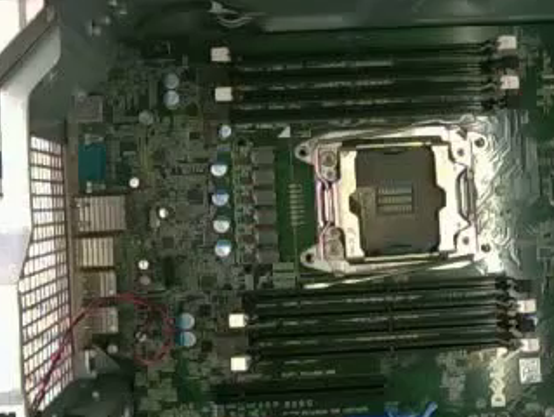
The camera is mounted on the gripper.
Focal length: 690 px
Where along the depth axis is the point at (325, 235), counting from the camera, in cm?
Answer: It's roughly 36.0 centimetres from the lens.
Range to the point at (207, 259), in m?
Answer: About 0.361 metres from the camera.
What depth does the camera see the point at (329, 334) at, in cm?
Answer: 36.2 centimetres from the camera.
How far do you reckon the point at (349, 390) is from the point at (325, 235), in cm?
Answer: Just about 8.2 centimetres.
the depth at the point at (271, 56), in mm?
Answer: Roughly 358 millimetres.
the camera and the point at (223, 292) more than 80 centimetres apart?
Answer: no
